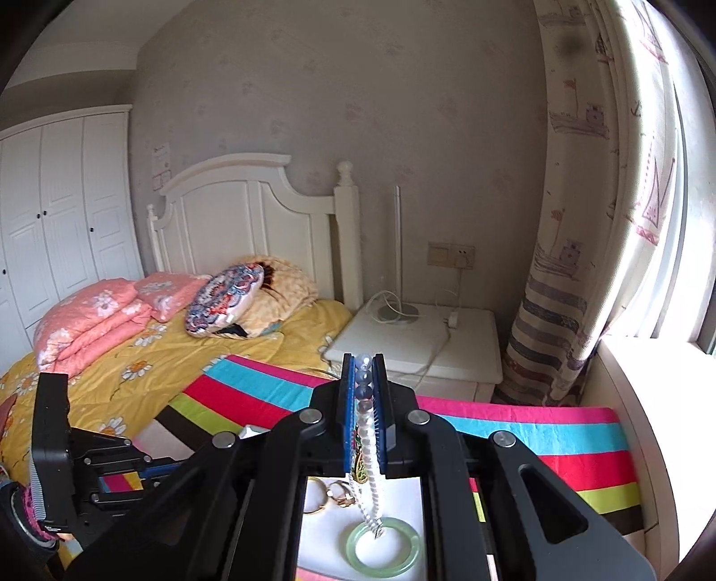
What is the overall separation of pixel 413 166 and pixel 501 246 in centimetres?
42.3

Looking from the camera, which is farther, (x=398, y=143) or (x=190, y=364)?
(x=398, y=143)

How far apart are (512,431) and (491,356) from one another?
1.397 ft

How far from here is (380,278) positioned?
110.1 centimetres

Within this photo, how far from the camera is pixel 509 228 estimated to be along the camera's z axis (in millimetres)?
857

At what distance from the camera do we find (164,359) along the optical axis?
0.80 metres

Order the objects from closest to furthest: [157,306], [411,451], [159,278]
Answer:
[411,451] < [157,306] < [159,278]

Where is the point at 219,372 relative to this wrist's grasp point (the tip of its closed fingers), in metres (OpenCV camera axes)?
(-0.295, 0.126, 0.383)

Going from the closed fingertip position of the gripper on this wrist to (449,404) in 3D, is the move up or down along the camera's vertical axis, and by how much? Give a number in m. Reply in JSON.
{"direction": "down", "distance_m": 0.142}

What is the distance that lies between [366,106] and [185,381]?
1133 mm

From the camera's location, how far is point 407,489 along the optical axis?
0.28m

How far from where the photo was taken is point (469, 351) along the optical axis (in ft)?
2.49

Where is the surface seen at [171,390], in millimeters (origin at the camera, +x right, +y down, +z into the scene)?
(-565, 285, 650)

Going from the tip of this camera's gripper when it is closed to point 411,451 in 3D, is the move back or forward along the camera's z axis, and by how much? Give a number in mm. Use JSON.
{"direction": "back", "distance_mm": 63}

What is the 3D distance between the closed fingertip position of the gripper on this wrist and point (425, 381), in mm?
631

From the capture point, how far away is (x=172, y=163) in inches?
50.81

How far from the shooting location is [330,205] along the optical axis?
3.312 feet

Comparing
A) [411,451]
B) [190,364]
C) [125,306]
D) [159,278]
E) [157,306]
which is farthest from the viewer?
[159,278]

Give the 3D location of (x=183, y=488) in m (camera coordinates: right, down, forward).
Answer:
(-0.042, 0.046, 0.043)

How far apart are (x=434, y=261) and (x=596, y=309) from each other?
2.224 feet

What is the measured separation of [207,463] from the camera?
5.2 centimetres

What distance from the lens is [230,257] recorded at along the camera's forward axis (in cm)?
129.9

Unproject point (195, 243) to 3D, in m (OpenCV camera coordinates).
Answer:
(-0.945, -0.299, 1.367)

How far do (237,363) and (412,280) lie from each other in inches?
28.58

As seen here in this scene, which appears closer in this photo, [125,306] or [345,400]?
[345,400]

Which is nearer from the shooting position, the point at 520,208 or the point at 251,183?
the point at 520,208

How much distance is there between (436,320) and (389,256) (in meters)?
0.31
